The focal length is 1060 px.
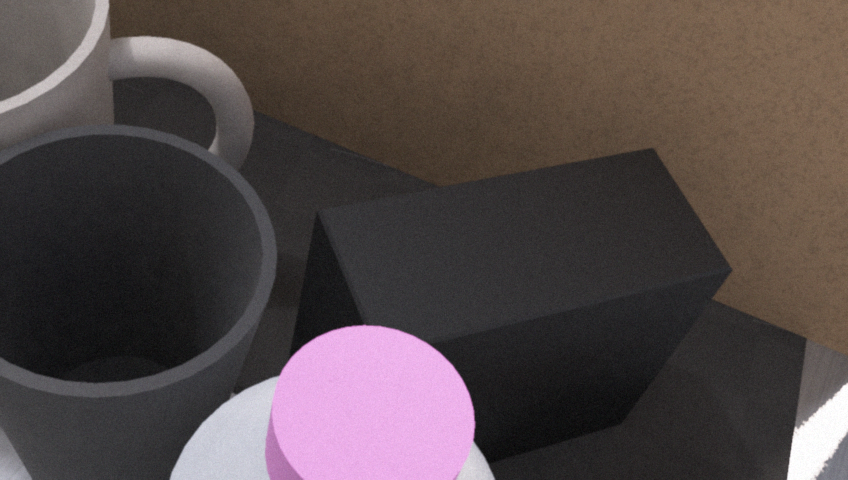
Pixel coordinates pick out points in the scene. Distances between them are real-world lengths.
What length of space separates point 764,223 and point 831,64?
0.06m

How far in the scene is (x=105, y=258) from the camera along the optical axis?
0.868 feet

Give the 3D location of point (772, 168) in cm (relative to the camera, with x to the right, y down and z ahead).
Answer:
(10.0, -2.0, 30.5)

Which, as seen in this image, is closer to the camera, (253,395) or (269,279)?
(253,395)

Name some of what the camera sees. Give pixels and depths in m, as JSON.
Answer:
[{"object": "cup", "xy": [123, 297], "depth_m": 0.276}]

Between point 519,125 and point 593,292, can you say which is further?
point 519,125

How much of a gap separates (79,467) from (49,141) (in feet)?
0.24

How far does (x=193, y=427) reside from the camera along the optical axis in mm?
235

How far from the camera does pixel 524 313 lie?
9.16 inches

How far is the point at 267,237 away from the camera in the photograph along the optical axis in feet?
0.75

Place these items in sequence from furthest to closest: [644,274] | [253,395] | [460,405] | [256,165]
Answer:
[256,165]
[644,274]
[253,395]
[460,405]

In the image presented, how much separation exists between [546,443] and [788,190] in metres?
0.10

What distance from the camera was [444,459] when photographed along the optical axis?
0.15m

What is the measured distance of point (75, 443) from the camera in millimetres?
220

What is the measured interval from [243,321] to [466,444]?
0.07 meters

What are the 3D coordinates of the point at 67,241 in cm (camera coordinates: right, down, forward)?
(-8.6, 0.0, 25.5)

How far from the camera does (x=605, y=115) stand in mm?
312

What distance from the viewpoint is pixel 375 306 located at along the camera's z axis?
226mm
